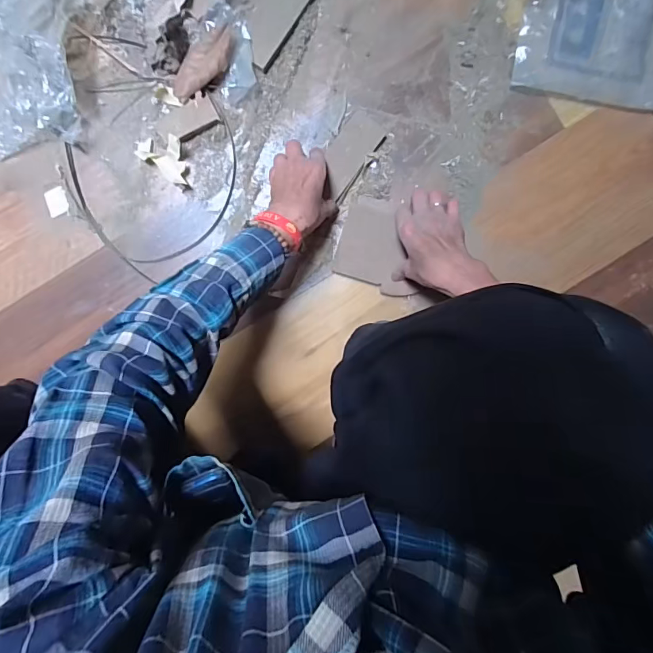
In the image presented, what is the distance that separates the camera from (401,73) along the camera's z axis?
567mm

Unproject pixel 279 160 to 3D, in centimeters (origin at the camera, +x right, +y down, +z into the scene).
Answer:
(-5.8, -20.9, 52.4)

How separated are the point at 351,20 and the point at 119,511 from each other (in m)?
0.625

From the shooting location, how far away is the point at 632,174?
1.901 ft

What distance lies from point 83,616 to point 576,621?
21.8 cm

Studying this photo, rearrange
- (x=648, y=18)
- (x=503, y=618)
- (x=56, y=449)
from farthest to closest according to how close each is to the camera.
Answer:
1. (x=648, y=18)
2. (x=56, y=449)
3. (x=503, y=618)

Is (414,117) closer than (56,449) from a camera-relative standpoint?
No

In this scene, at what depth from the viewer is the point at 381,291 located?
1.977ft

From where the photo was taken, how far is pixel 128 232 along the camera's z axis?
0.602 metres

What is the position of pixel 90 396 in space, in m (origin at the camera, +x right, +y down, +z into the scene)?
(-0.166, 0.048, 0.314)

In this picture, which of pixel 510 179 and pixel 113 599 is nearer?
pixel 113 599

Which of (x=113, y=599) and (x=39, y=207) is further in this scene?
(x=39, y=207)

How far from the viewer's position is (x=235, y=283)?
41.1 cm

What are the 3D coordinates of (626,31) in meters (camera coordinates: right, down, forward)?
(0.420, -0.412, 0.555)

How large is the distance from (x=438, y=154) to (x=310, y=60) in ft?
0.718

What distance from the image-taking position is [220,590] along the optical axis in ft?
0.763

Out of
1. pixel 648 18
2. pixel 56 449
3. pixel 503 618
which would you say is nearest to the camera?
pixel 503 618

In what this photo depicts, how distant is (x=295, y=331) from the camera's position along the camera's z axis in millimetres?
622

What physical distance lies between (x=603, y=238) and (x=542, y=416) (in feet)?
1.659

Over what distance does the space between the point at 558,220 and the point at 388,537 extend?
1.723 ft

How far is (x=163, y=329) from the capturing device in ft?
1.195

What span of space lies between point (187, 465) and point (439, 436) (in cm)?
18.0

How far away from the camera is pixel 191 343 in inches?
14.76
